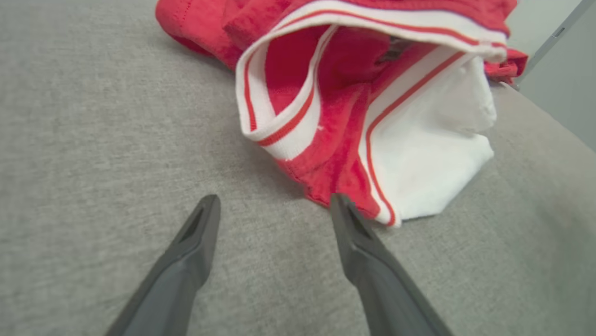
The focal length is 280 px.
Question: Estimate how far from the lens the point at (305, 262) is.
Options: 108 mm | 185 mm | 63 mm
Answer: 108 mm

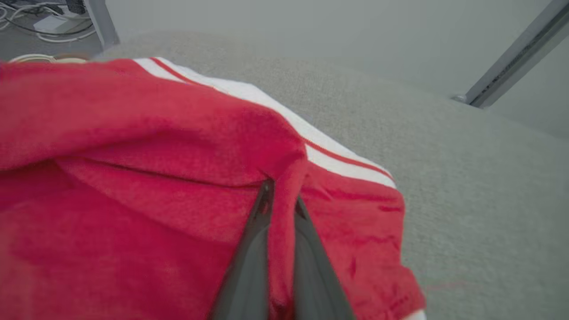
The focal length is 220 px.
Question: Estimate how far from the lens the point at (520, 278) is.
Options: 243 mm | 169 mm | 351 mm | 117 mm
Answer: 117 mm

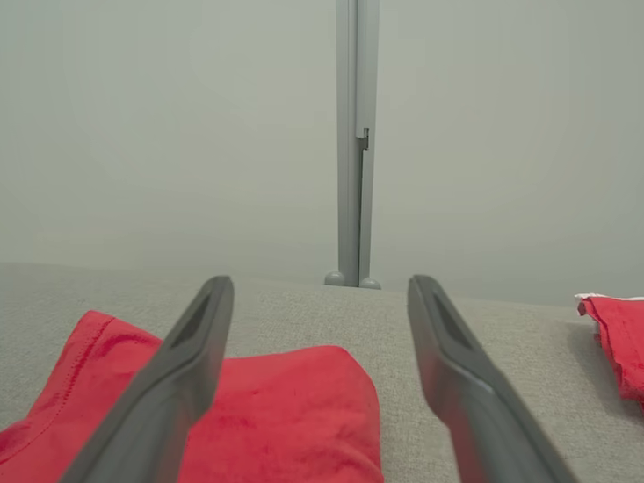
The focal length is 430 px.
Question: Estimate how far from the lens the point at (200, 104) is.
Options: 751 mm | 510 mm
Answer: 751 mm

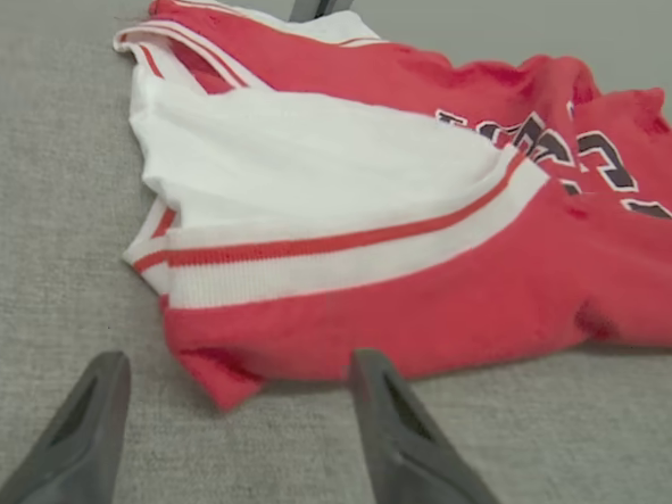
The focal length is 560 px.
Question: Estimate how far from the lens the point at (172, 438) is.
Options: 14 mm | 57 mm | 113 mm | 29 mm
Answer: 113 mm

